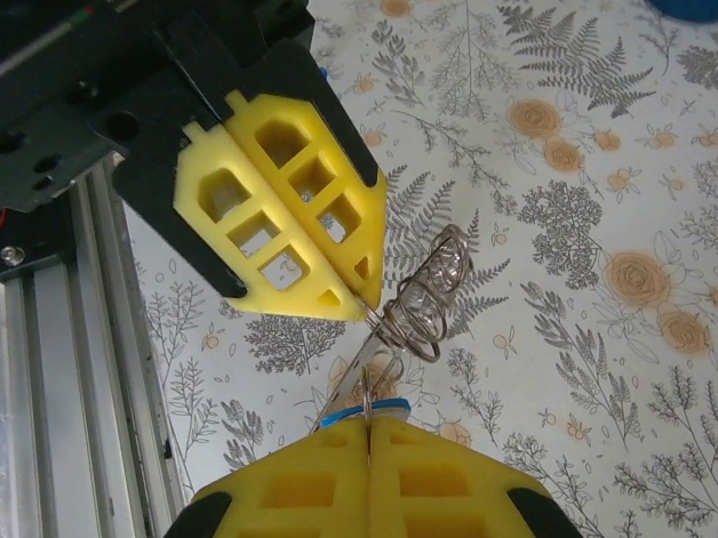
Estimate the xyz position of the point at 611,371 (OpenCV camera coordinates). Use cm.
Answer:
(15.2, 6.2, 26.6)

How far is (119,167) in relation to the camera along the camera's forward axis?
0.297 feet

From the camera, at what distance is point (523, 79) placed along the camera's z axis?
0.371 metres

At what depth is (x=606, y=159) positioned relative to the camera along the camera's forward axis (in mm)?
333

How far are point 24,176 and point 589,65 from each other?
1.365 ft

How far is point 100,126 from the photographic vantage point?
0.297ft

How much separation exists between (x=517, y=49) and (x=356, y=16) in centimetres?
14.9

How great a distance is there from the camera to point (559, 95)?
36.2 cm

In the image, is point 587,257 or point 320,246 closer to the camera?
point 320,246

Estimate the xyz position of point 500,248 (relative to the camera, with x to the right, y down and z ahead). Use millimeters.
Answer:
(96, -14, 304)

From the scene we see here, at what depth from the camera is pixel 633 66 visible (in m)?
0.373

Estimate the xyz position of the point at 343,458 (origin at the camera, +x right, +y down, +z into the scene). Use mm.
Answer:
(-3, 31, 72)

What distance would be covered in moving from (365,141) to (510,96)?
0.127 metres

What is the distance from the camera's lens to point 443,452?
73 mm

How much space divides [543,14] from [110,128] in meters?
0.436

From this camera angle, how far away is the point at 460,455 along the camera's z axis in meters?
0.072

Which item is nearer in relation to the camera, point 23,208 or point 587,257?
point 23,208

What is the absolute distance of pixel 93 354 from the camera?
0.283 metres

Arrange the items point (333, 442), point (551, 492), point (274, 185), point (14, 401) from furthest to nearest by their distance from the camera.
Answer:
point (14, 401), point (551, 492), point (274, 185), point (333, 442)

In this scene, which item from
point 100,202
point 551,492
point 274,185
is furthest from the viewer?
point 100,202

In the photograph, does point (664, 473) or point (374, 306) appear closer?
point (374, 306)

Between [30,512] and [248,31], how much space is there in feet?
0.930
